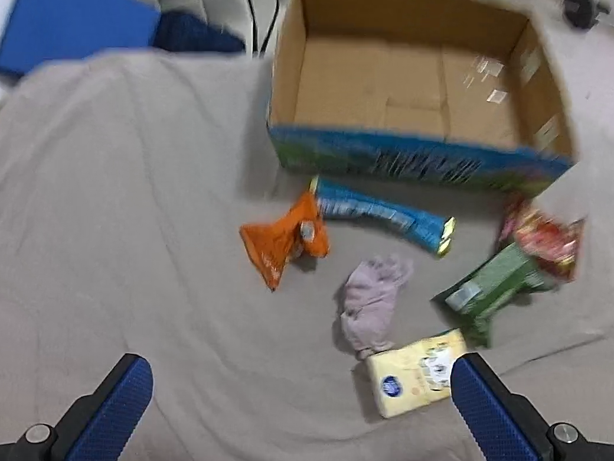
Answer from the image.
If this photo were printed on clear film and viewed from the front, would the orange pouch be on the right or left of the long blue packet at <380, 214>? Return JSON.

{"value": "left"}

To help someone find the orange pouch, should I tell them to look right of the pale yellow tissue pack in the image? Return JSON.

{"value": "no"}

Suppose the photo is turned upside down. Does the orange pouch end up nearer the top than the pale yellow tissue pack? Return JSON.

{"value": "no"}

